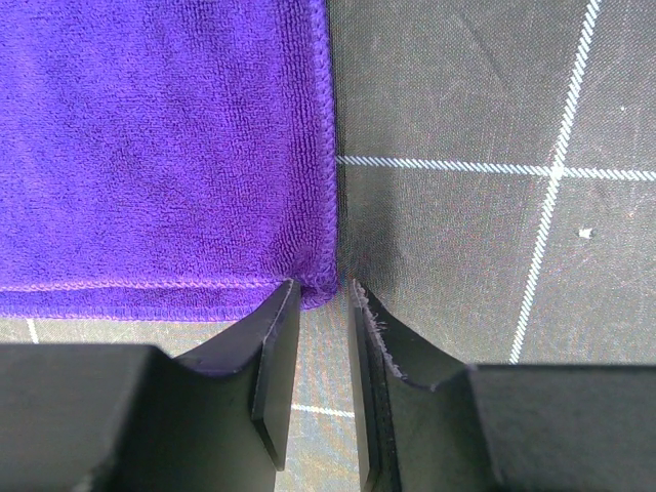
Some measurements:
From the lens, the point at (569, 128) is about 121 millimetres away.
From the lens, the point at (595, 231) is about 130 millimetres away.
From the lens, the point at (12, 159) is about 150 millimetres away.
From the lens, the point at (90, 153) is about 145 millimetres away.
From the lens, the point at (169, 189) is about 145 millimetres away.
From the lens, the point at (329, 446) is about 181 millimetres away.
